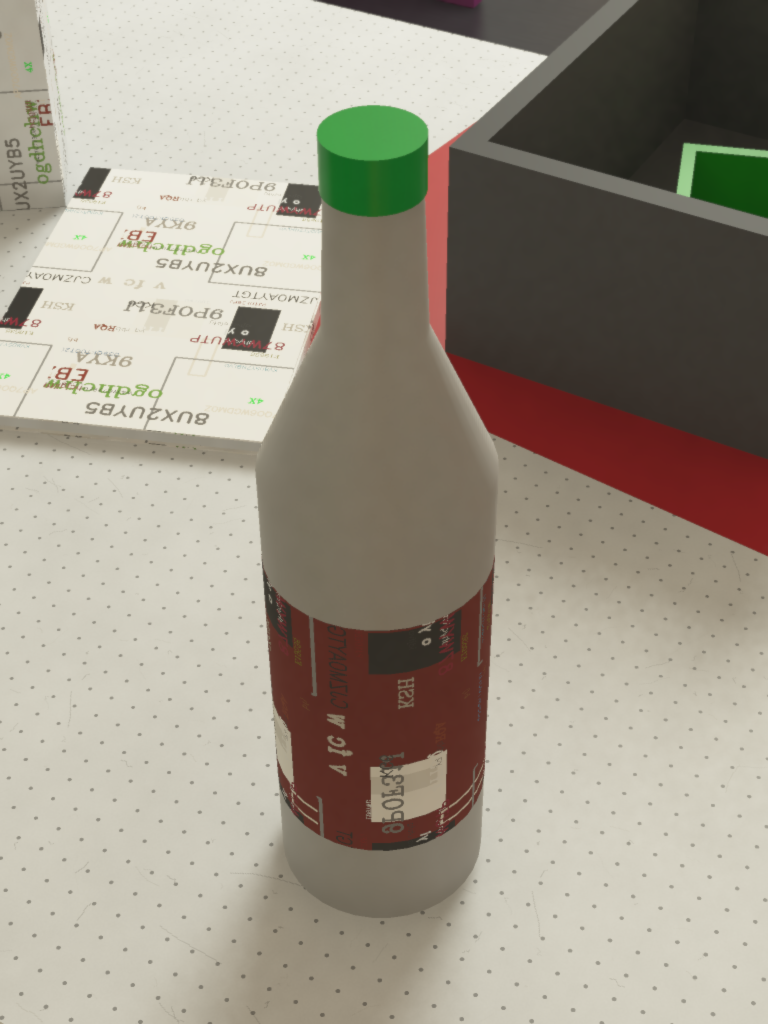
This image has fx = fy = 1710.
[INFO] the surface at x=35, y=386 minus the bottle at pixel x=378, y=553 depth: 13.7 inches
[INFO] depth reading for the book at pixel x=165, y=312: 35.6 inches
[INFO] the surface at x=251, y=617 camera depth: 29.3 inches
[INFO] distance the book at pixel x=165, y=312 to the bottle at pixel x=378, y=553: 16.9 inches
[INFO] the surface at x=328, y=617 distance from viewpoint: 20.8 inches
